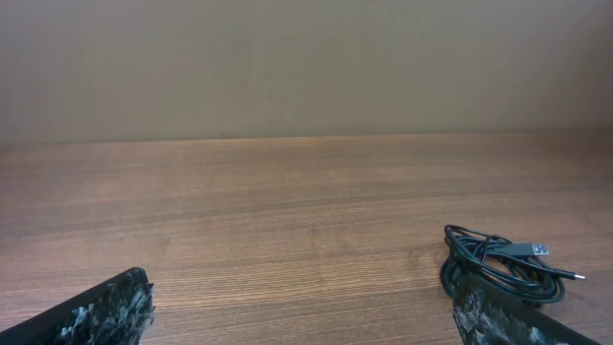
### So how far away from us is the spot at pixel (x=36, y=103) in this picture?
approx. 54.0 cm

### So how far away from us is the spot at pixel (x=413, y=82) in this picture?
approx. 62.6 cm

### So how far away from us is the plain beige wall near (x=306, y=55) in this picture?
approx. 56.9 cm

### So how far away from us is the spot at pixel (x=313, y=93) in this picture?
approx. 60.6 cm

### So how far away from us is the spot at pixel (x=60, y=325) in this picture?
approx. 6.2 cm

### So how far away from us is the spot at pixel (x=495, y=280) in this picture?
approx. 28.8 cm

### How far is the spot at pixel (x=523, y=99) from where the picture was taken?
approx. 68.2 cm

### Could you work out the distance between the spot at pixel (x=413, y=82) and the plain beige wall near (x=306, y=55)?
approx. 21.8 cm

